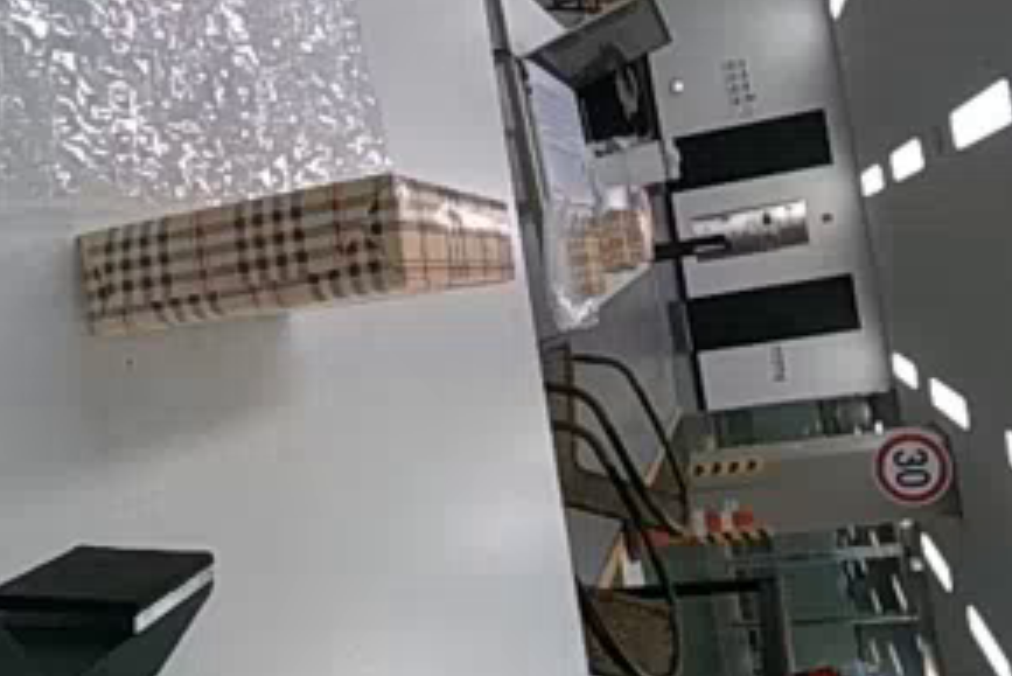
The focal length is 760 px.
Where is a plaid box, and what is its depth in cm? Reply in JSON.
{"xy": [250, 260], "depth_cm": 21.6}
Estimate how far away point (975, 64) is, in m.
5.10
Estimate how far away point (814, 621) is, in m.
9.57
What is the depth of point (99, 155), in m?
0.23
